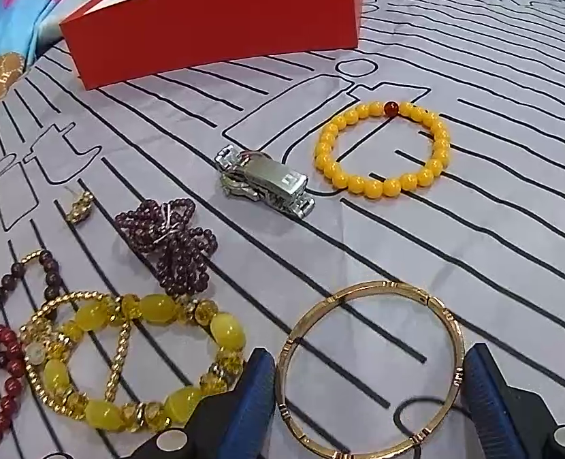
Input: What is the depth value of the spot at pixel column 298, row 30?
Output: 26 cm
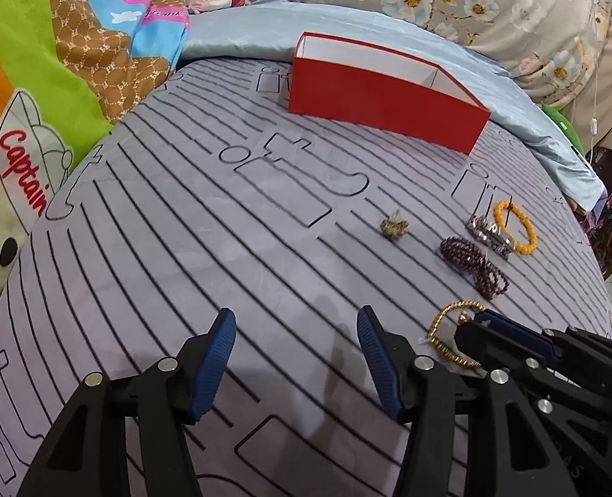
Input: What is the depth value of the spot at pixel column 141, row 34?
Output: 29 cm
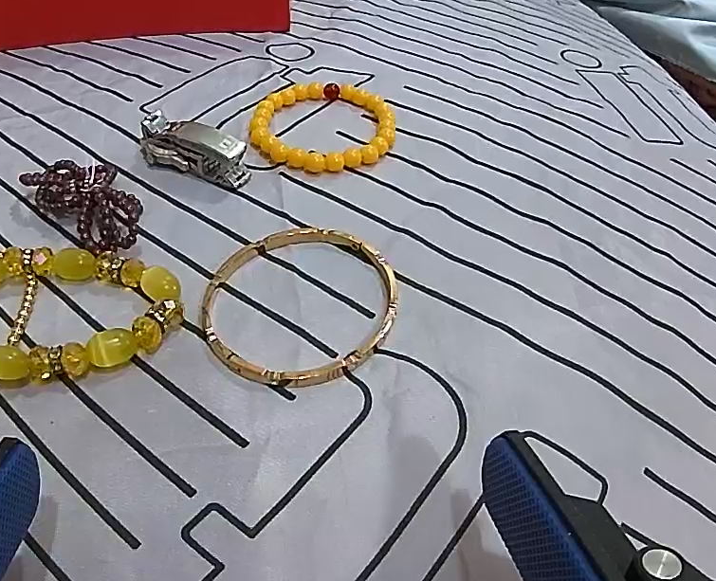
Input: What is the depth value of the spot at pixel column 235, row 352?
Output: 16 cm
